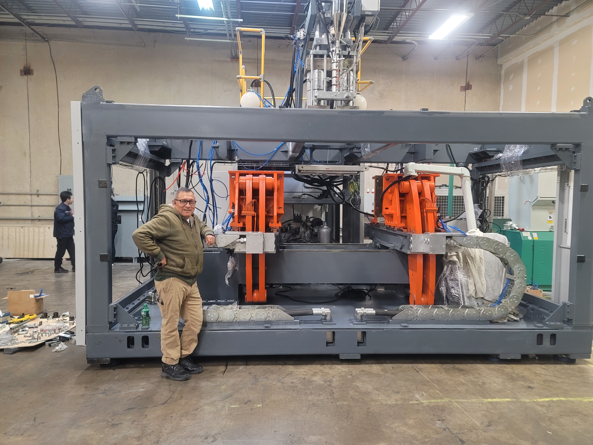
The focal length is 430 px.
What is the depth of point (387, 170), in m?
5.181
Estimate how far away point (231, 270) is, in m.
4.452
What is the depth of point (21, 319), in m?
5.171
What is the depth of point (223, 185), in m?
5.336
